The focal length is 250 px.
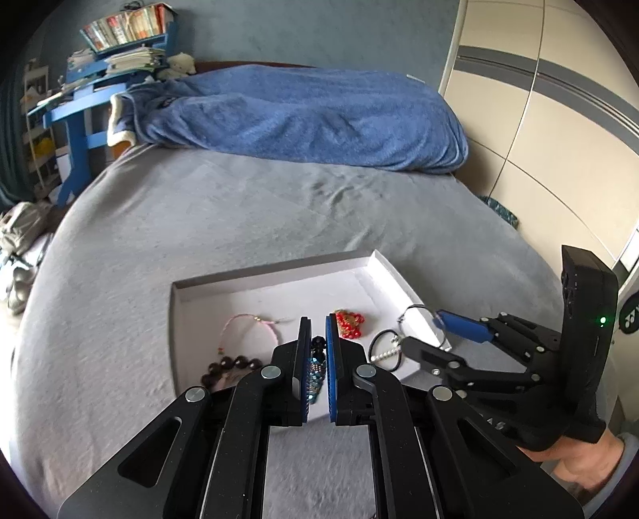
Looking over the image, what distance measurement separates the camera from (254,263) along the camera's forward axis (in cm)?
35.9

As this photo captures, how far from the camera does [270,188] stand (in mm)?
545

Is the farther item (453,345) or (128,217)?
(128,217)

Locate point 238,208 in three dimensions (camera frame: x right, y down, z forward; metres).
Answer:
(-0.159, -0.109, 0.456)

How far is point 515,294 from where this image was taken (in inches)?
16.13

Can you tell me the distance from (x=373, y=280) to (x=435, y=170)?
74.8 centimetres

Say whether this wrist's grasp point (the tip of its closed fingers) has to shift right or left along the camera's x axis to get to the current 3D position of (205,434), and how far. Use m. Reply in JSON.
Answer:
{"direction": "left", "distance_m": 0.032}

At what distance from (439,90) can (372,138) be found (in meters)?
1.350

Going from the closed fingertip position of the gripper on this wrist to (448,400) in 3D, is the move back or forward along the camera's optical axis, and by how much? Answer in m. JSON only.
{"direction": "back", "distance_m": 0.072}

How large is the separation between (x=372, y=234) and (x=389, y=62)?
158.5 centimetres

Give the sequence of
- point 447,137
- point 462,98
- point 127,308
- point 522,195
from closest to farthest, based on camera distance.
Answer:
1. point 127,308
2. point 447,137
3. point 522,195
4. point 462,98

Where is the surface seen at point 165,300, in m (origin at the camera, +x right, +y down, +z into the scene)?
(-0.201, 0.047, 0.274)

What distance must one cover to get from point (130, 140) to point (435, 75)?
6.595ft

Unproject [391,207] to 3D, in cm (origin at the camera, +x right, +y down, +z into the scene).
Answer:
(17.9, -14.0, 58.4)

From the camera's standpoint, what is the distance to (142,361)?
0.673ft

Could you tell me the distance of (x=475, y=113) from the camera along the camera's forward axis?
3.955 ft

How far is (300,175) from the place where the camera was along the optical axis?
64.1cm

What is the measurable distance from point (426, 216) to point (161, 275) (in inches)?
23.42

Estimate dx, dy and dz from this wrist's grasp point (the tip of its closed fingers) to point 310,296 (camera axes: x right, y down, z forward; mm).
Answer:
(-12, 8, 194)

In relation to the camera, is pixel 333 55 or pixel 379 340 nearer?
pixel 379 340

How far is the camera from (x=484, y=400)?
97 mm

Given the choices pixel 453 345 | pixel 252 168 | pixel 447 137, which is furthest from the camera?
pixel 447 137

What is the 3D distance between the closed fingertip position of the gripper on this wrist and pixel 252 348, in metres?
0.156

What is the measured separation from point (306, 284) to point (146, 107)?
84.7cm

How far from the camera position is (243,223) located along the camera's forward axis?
419 mm

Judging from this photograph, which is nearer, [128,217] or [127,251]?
[127,251]

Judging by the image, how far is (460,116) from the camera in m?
1.343
